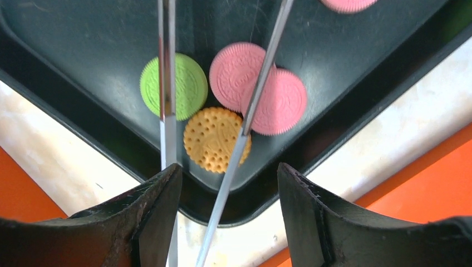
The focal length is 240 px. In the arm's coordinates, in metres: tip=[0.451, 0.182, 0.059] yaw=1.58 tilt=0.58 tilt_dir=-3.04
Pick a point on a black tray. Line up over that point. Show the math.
Black tray: pixel (79, 44)
Going straight down, the gripper lands at: (232, 154)
Error right in the picture ≈ -0.104 m
Error up in the picture ≈ 0.074 m
Picture right, in the arm's axes = (cos(yaw), sin(yaw)) = (cos(1.58), sin(1.58)) = (-0.009, 1.000)
Picture up, in the arm's axes = (-sin(yaw), cos(yaw)) = (-1.000, -0.009)
Move = error right × picture right + error up × picture up = -0.104 × (-0.009, 1.000) + 0.074 × (-1.000, -0.009) = (-0.073, -0.105) m
Goal = tip + move = (0.451, 0.182) + (-0.073, -0.105) = (0.378, 0.077) m
Length of the move = √((-0.073)² + (-0.105)²) = 0.128 m
Lined up already (within 0.02 m)? 0.128 ≥ 0.02, so no
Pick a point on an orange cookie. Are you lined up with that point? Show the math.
Orange cookie: pixel (214, 125)
Going straight down, the gripper lands at: (232, 154)
Error right in the picture ≈ -0.013 m
Error up in the picture ≈ 0.021 m
Picture right, in the arm's axes = (cos(yaw), sin(yaw)) = (cos(1.58), sin(1.58)) = (-0.009, 1.000)
Picture up, in the arm's axes = (-sin(yaw), cos(yaw)) = (-1.000, -0.009)
Move = error right × picture right + error up × picture up = -0.013 × (-0.009, 1.000) + 0.021 × (-1.000, -0.009) = (-0.021, -0.013) m
Goal = tip + move = (0.451, 0.182) + (-0.021, -0.013) = (0.430, 0.169) m
Length of the move = √((-0.021)² + (-0.013)²) = 0.025 m
Lined up (within 0.02 m)? 0.025 ≥ 0.02, so no
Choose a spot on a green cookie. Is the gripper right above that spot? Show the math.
Green cookie: pixel (191, 78)
Going straight down, the gripper lands at: (232, 154)
Error right in the picture ≈ -0.028 m
Error up in the picture ≈ 0.053 m
Picture right, in the arm's axes = (cos(yaw), sin(yaw)) = (cos(1.58), sin(1.58)) = (-0.009, 1.000)
Picture up, in the arm's axes = (-sin(yaw), cos(yaw)) = (-1.000, -0.009)
Move = error right × picture right + error up × picture up = -0.028 × (-0.009, 1.000) + 0.053 × (-1.000, -0.009) = (-0.053, -0.028) m
Goal = tip + move = (0.451, 0.182) + (-0.053, -0.028) = (0.398, 0.154) m
Length of the move = √((-0.053)² + (-0.028)²) = 0.060 m
Lined up (within 0.02 m)? 0.060 ≥ 0.02, so no
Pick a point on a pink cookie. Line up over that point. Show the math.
Pink cookie: pixel (282, 102)
Going straight down, the gripper lands at: (232, 154)
Error right in the picture ≈ 0.032 m
Error up in the picture ≈ 0.039 m
Picture right, in the arm's axes = (cos(yaw), sin(yaw)) = (cos(1.58), sin(1.58)) = (-0.009, 1.000)
Picture up, in the arm's axes = (-sin(yaw), cos(yaw)) = (-1.000, -0.009)
Move = error right × picture right + error up × picture up = 0.032 × (-0.009, 1.000) + 0.039 × (-1.000, -0.009) = (-0.039, 0.032) m
Goal = tip + move = (0.451, 0.182) + (-0.039, 0.032) = (0.412, 0.214) m
Length of the move = √((-0.039)² + 0.032²) = 0.050 m
Lined up already (within 0.02 m)? 0.050 ≥ 0.02, so no
